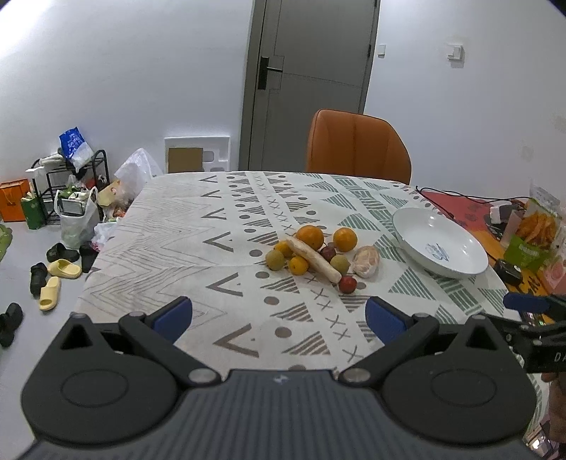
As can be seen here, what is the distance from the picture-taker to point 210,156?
1.633 metres

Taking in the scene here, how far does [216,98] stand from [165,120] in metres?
0.349

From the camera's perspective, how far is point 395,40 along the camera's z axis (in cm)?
116.8

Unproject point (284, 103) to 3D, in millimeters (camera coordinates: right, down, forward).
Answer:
(25, -865, 1559)

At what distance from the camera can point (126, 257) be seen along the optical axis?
0.308m

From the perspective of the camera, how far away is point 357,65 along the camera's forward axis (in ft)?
4.836

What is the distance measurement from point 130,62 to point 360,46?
149.9 cm

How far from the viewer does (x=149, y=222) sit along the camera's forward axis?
1.258 ft

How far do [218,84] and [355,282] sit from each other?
1.564m

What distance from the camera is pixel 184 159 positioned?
1.575 metres

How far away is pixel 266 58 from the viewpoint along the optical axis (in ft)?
4.497

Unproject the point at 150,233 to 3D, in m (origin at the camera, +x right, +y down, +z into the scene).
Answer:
(-0.191, -0.007, 0.358)

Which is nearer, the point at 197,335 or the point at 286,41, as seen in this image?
the point at 197,335

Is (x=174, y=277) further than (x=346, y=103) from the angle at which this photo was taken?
No

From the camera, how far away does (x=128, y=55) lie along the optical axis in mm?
1143

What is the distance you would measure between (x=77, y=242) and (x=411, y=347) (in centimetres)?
173.0

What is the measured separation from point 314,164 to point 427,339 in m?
0.764

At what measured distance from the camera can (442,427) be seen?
0.121ft

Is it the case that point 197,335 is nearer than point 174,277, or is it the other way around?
point 197,335

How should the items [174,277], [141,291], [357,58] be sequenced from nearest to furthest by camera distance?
[141,291], [174,277], [357,58]

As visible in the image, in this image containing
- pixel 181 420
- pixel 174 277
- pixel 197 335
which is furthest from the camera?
pixel 174 277

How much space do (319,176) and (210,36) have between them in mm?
1319

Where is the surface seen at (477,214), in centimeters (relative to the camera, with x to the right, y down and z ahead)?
(58.4, -7.1, 62.8)
